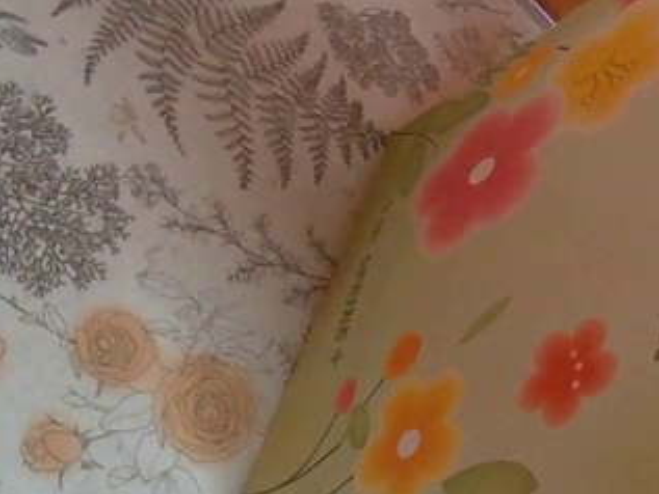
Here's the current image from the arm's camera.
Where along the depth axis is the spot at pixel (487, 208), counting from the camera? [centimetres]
26.3 cm.
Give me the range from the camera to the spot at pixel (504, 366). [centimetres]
21.2 cm.
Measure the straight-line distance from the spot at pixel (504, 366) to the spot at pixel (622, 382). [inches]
1.6 in.
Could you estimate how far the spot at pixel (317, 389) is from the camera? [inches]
11.6 in.
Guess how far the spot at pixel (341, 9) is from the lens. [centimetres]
40.3 cm.
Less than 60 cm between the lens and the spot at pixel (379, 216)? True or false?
True.
